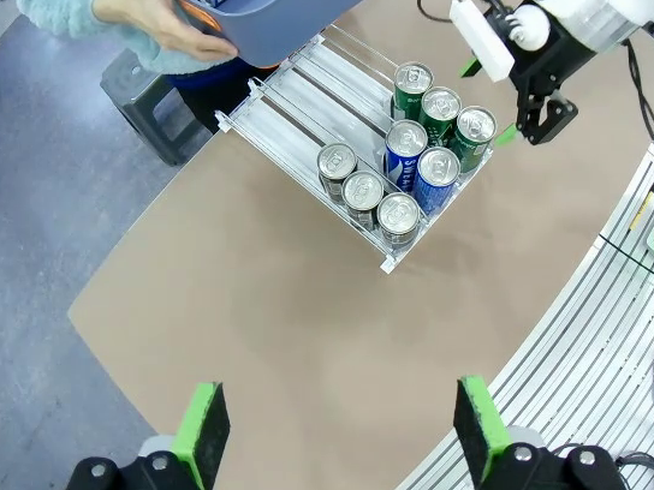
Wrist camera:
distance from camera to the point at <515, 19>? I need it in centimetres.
Depth: 29.2 cm.

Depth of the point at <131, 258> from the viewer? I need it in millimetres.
683 mm, roughly.

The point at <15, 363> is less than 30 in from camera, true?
No.

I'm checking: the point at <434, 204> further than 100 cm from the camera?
No.

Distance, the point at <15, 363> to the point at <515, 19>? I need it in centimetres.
About 216.0 cm.

